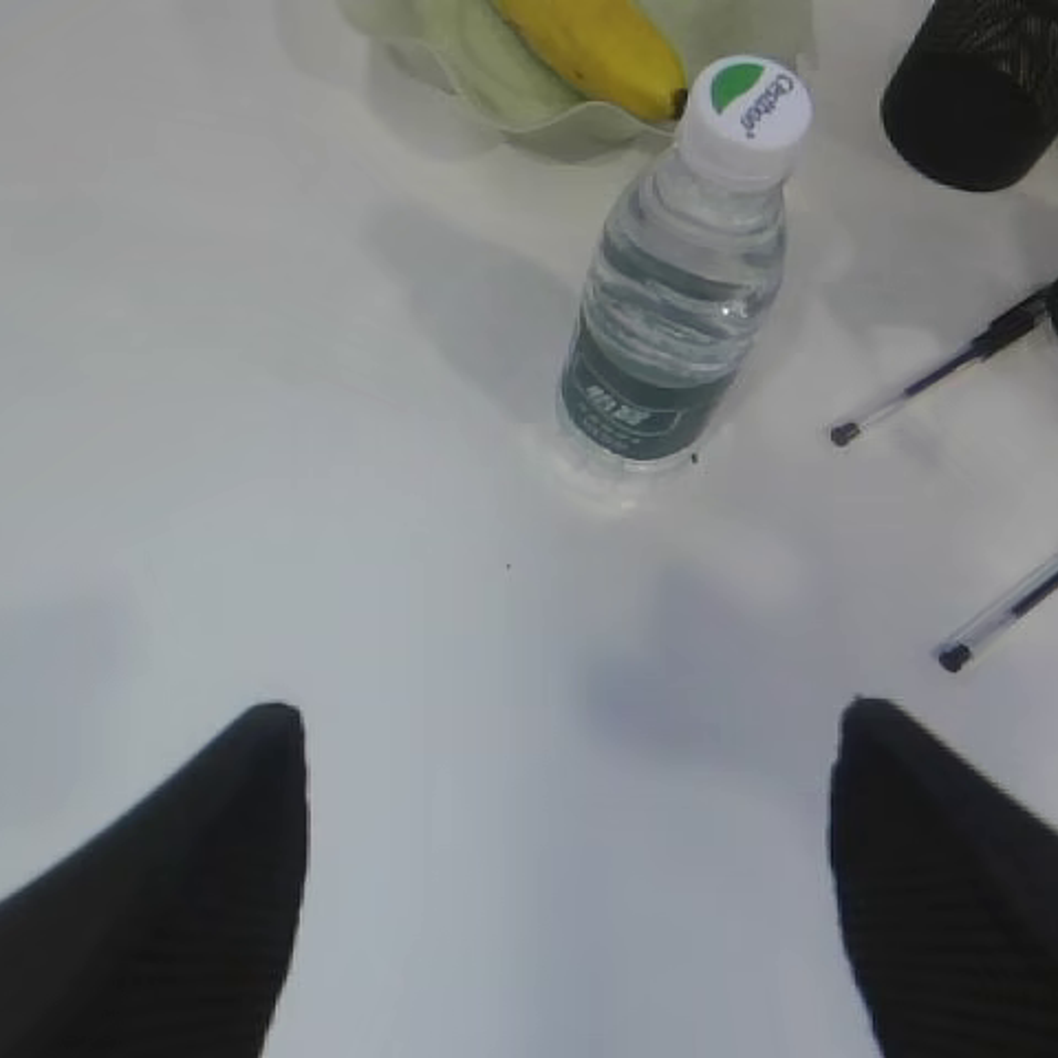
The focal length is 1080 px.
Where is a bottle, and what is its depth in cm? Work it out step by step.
Position in the image: (686, 274)
Edges: (605, 225), (770, 308)
Size in pixels = √((770 - 605)² + (308 - 225)²) = 185 px
Actual size ≈ 5.7 cm
Distance from the camera = focal length × actual size / size in pixels = 1080 × 5.7 / 185 = 33.3 cm
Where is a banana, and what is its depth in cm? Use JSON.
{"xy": [602, 45], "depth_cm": 44.9}
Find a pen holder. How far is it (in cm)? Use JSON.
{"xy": [995, 76], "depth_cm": 45.8}
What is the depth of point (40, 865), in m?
0.343
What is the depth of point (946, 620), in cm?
42.1
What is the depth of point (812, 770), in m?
0.390
